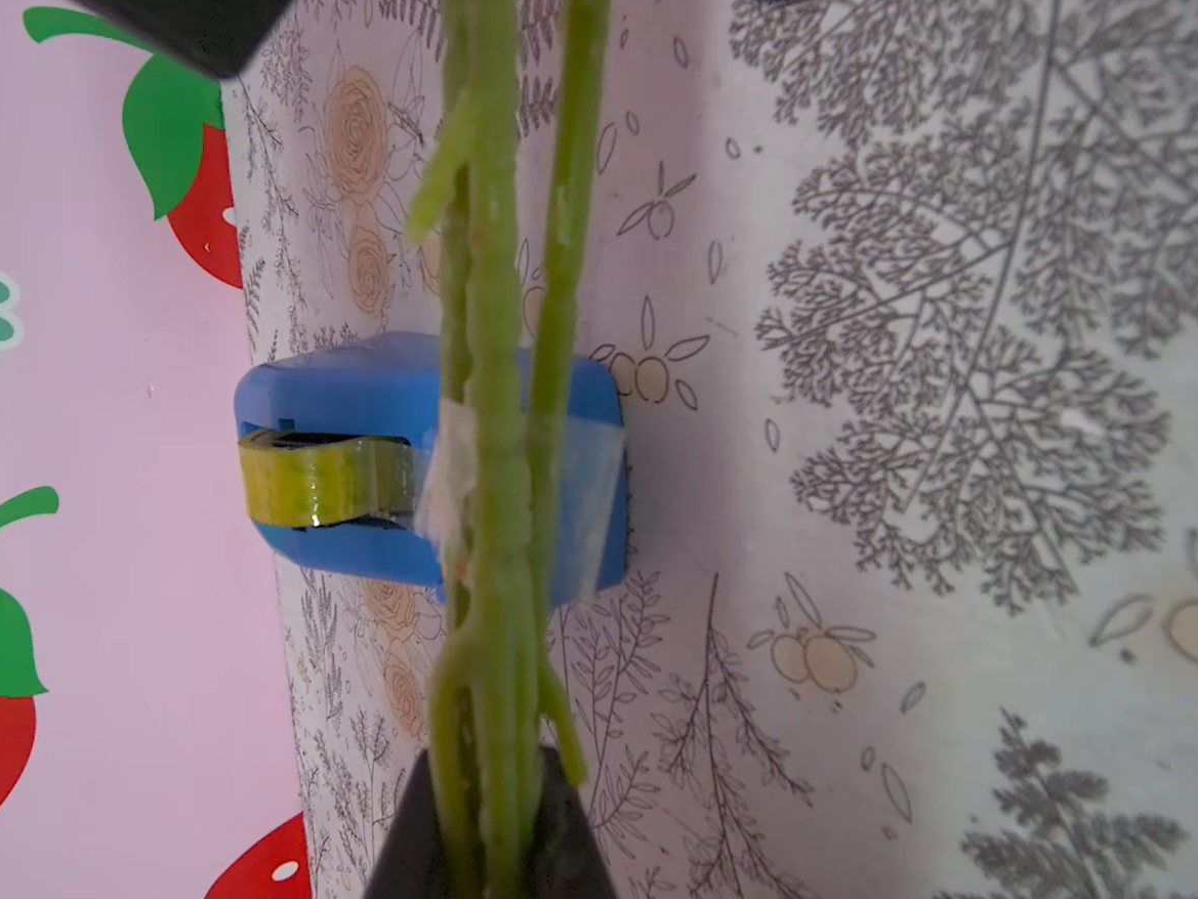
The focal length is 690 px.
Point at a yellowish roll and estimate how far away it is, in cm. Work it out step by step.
Position in the image: (327, 466)
Opposite edges: (327, 437), (327, 525)
Span in the image = 525 - 437 = 88 px
Actual span ≈ 2.0 cm
Distance = focal length * actual span / span in the image = 690 * 2.0 / 88 = 15.7 cm
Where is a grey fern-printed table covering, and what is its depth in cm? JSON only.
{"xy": [1037, 671], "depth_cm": 10.0}
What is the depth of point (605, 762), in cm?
17.3
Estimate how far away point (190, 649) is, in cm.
32.8
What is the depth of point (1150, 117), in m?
0.082
